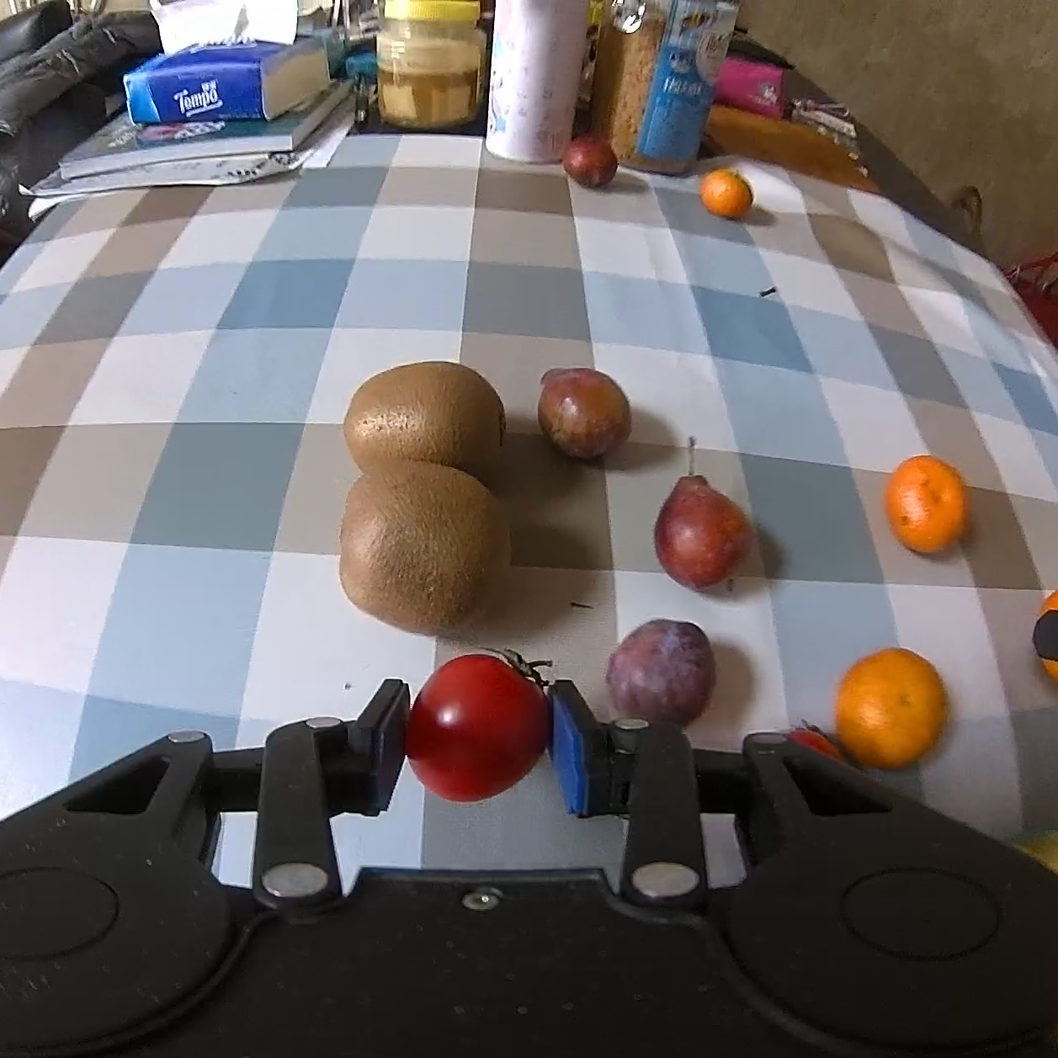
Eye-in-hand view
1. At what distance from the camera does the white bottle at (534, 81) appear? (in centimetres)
34.5 cm
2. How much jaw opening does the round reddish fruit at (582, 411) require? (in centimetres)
3.7 cm
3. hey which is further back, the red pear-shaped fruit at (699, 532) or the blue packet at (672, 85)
the blue packet
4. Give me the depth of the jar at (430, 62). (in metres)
0.375 m
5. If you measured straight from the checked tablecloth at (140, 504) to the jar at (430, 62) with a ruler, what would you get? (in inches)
15.5 in
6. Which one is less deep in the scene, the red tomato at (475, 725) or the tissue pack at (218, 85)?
the red tomato
